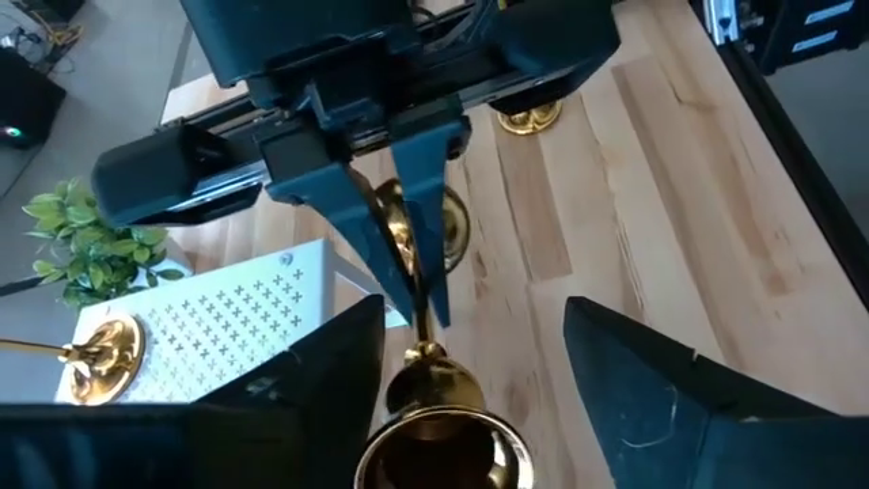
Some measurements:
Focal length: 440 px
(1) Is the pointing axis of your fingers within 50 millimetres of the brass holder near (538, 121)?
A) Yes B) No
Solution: B) No
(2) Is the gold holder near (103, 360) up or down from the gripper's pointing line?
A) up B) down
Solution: B) down
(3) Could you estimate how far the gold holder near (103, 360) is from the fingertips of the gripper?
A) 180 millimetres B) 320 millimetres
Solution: B) 320 millimetres
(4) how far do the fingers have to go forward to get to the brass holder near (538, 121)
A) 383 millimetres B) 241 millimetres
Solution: A) 383 millimetres
